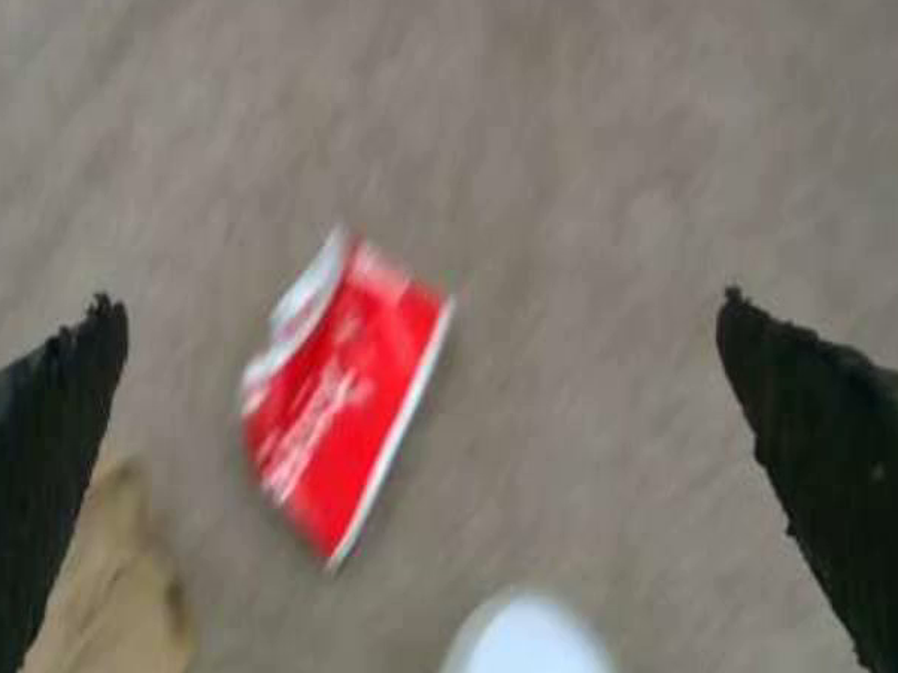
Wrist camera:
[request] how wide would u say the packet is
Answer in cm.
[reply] 10
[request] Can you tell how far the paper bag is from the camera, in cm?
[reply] 33
